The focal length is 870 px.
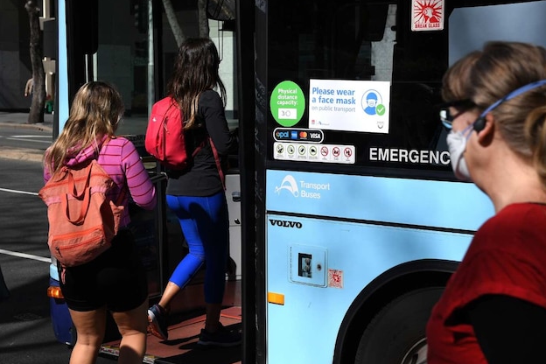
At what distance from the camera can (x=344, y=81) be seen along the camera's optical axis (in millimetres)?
3843

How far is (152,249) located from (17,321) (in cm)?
172

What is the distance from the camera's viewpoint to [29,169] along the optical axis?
56.9 feet

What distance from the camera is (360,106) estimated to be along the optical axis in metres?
3.81

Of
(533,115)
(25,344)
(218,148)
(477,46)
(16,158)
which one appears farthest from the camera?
(16,158)

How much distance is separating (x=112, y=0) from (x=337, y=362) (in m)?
2.90

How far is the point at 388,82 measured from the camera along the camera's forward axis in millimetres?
3712

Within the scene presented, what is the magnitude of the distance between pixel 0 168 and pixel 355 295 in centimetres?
1484

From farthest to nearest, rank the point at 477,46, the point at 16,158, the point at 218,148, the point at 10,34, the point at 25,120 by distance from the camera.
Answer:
the point at 10,34, the point at 25,120, the point at 16,158, the point at 218,148, the point at 477,46

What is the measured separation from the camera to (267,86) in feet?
13.6

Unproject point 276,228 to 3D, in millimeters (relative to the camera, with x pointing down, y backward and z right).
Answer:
(221, -4129, 15)

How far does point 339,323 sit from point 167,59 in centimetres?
278

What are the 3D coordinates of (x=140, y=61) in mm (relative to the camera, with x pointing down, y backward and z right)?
(-810, -5918, -891)

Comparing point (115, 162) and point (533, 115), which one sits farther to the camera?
point (115, 162)

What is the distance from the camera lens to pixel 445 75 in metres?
1.71

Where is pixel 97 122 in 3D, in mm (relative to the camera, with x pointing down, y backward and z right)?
(-280, -4117, -819)

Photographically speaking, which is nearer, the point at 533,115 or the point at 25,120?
the point at 533,115

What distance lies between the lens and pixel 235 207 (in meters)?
6.53

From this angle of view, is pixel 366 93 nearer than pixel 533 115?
No

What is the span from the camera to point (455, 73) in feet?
5.40

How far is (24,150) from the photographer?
20378mm

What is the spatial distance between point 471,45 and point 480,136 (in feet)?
6.73

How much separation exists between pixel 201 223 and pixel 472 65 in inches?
152
